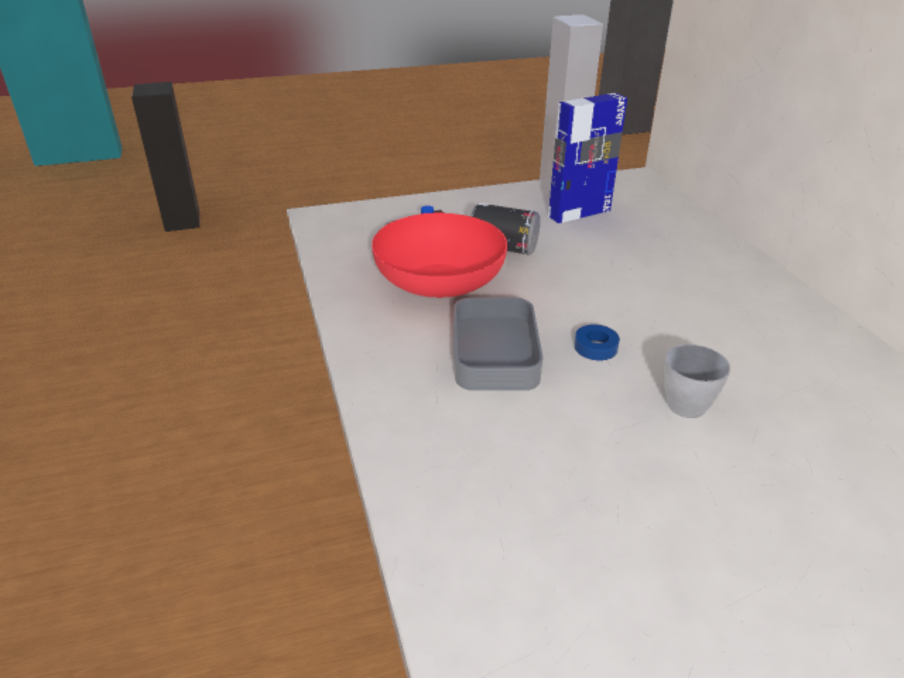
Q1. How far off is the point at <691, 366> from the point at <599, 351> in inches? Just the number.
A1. 5

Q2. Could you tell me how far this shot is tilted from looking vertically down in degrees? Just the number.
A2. 54

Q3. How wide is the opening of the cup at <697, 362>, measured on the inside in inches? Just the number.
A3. 3

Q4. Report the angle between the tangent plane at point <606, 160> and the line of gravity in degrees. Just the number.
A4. 0

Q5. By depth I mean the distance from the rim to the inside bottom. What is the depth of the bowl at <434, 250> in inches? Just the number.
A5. 3

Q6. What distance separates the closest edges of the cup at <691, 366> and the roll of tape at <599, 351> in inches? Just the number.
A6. 4

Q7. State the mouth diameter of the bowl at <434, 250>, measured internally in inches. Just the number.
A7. 8

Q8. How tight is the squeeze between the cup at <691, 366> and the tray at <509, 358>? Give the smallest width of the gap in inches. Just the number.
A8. 6

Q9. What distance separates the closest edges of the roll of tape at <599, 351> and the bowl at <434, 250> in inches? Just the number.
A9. 6

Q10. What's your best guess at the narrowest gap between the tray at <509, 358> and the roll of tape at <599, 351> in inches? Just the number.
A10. 2

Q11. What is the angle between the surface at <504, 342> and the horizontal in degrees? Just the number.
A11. 0

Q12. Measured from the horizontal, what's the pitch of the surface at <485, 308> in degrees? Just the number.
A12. 90

